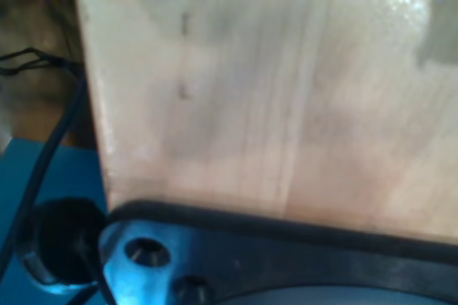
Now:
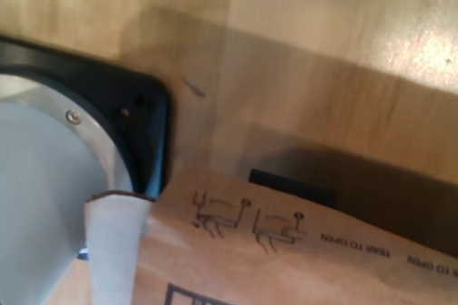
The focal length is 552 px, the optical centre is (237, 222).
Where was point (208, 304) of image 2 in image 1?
out of view
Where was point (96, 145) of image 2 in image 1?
out of view
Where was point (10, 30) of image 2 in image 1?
[350, 220]
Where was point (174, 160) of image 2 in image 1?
out of view
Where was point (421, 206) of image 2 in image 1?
out of view
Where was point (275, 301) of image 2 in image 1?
out of view
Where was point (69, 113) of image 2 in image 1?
out of view
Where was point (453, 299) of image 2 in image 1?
out of view
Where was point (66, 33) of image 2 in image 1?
out of view
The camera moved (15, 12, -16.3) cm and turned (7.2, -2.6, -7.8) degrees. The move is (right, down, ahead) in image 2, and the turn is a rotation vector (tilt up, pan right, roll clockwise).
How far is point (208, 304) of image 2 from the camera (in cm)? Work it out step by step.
In image 1: out of view, so can't triangulate
Estimated depth: about 22.7 cm
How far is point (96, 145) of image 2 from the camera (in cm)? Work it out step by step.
In image 1: out of view, so can't triangulate
Estimated depth: about 30.3 cm
